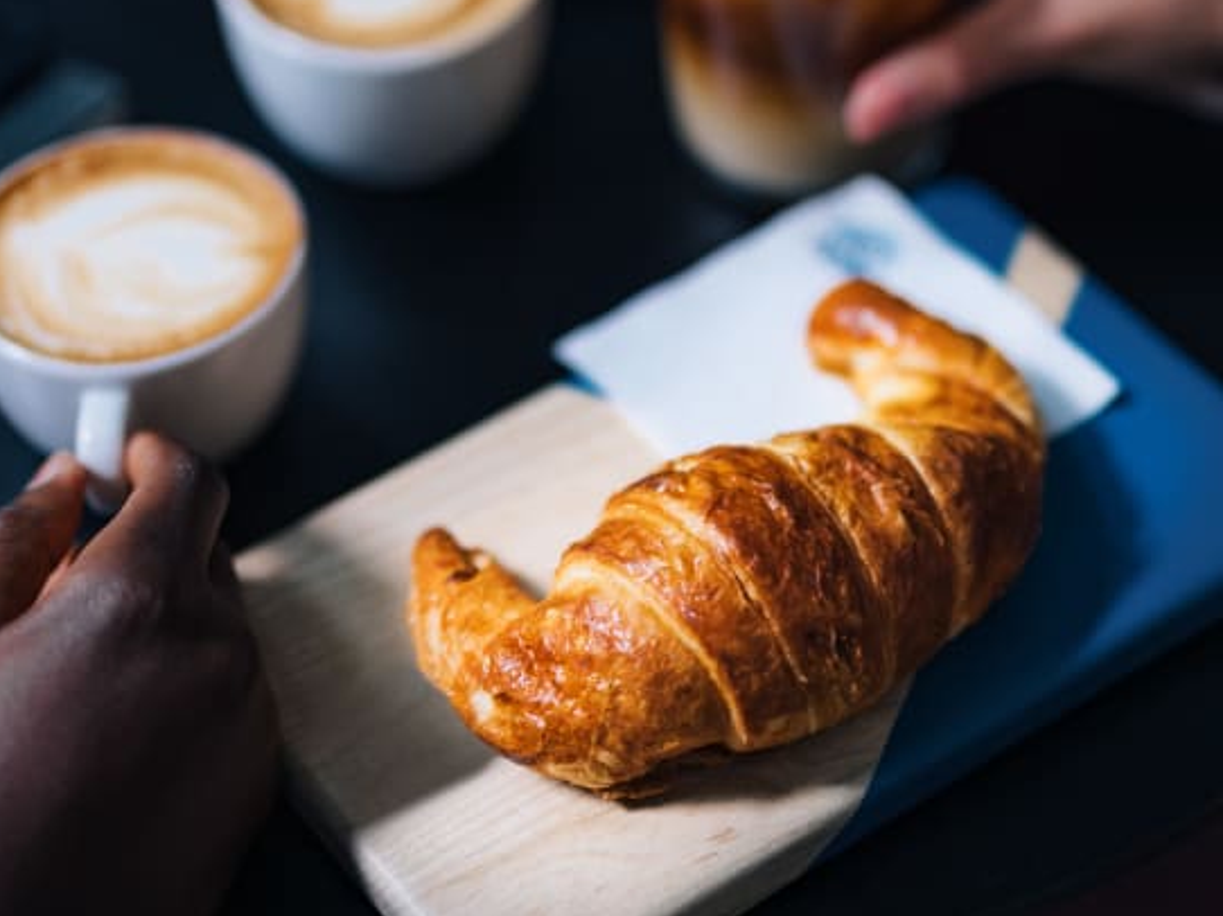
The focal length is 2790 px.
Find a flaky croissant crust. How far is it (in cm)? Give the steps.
Position in the image: (757, 569)
Opposite edges: (468, 723), (1036, 416)
Size in pixels = sqrt((1036 - 468)**2 + (723 - 416)**2) = 646 px
Actual size ~ 15.0 cm
Distance from the camera = focal length * actual size / size in pixels = 2790 * 15.0 / 646 = 64.8 cm
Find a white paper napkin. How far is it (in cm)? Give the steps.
Position in the image: (763, 312)
Opposite edges: (556, 353), (1030, 303)
Size in pixels = sqrt((1030 - 556)**2 + (353 - 303)**2) = 477 px
Actual size ~ 12.9 cm
Distance from the camera = focal length * actual size / size in pixels = 2790 * 12.9 / 477 = 75.5 cm
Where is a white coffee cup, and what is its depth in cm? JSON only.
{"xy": [138, 384], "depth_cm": 69.8}
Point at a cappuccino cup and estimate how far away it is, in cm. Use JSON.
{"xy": [134, 294], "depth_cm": 72.2}
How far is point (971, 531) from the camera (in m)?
0.664
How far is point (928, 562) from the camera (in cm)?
65.4
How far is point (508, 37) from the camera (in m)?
0.800
